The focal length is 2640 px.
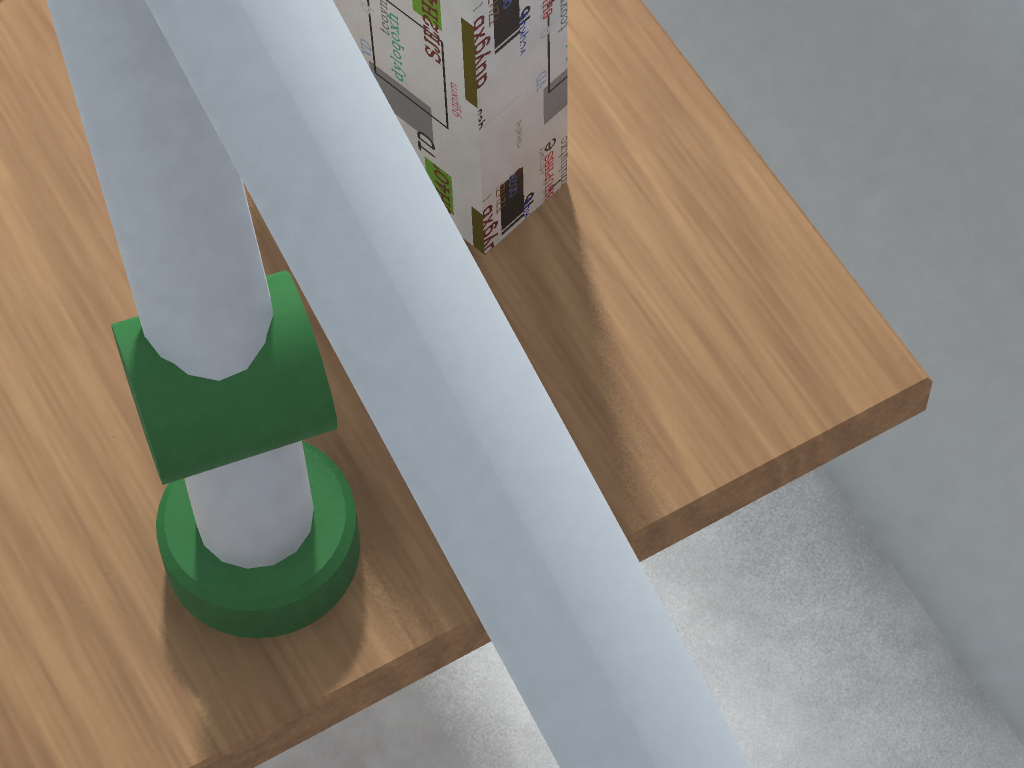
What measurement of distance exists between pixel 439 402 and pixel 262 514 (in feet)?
1.06

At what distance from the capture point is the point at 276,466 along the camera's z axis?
3.380 ft

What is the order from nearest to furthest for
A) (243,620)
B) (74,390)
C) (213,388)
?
(213,388)
(243,620)
(74,390)

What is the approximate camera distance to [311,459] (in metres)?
1.12

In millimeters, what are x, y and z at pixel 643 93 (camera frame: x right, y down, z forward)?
(63, -138, 1254)

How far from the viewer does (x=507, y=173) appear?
3.849ft

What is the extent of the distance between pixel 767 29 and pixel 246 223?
0.72 meters

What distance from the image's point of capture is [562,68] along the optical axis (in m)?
1.15

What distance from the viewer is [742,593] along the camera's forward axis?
1.82 metres

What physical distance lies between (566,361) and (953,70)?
0.34 m

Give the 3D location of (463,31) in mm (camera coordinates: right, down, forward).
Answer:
(-20, -143, 1072)

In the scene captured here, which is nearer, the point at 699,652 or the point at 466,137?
the point at 466,137

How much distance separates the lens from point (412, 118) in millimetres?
1165

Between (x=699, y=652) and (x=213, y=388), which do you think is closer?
(x=213, y=388)

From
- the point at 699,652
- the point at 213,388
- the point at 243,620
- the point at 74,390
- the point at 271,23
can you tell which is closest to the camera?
the point at 271,23

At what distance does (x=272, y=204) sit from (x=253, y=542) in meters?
0.34

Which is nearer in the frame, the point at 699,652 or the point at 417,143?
the point at 417,143

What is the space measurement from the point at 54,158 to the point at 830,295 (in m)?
0.37

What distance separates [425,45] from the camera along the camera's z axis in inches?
43.55

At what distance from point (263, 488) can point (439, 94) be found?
0.656 ft

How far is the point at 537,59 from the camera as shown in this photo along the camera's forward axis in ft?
3.69

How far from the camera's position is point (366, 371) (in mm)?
753

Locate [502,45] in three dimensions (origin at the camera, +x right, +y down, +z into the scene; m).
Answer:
(-0.004, -0.140, 1.092)
